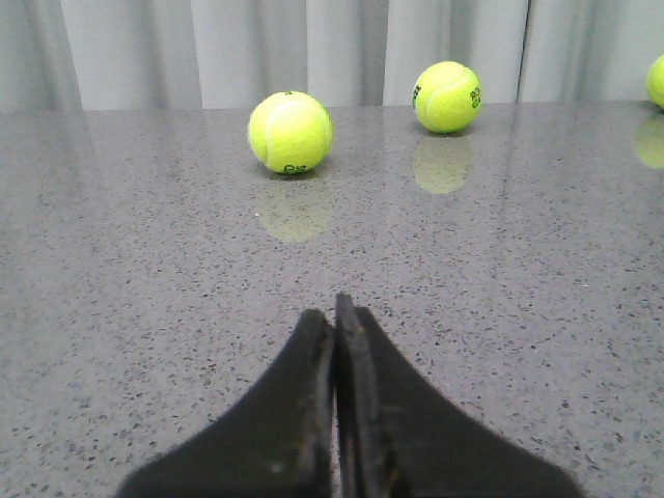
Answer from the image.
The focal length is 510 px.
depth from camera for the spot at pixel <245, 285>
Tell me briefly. 28.1 cm from the camera.
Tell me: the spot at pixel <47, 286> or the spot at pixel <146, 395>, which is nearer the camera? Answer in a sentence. The spot at pixel <146, 395> is nearer the lens.
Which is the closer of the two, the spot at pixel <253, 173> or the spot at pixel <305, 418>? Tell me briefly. Should be the spot at pixel <305, 418>.
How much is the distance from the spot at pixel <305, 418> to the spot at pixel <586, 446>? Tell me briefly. Best guess: 14.8 cm.
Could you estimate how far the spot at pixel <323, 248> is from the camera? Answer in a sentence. The spot at pixel <323, 248> sits about 31.3 cm away.
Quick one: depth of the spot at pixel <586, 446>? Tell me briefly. 17.8 cm or so.
